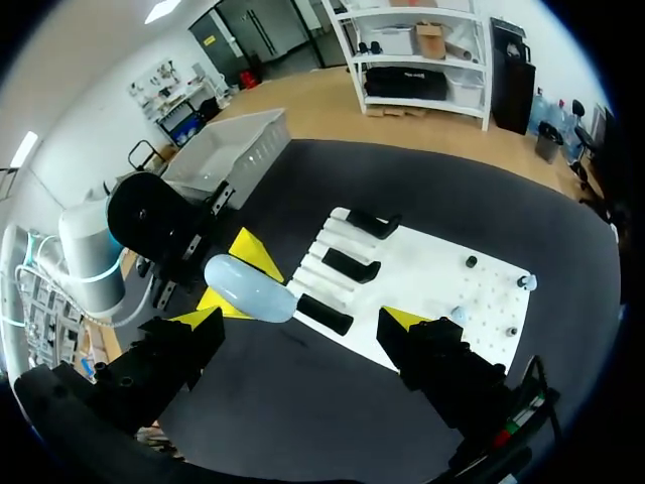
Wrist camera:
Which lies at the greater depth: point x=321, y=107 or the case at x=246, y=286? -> point x=321, y=107
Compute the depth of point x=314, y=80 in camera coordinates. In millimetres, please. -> 2567 millimetres
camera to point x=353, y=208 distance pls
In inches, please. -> 11.7 inches
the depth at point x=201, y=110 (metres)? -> 3.133 metres
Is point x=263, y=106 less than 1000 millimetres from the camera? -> no
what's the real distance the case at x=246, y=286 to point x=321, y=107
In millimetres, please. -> 2350 millimetres
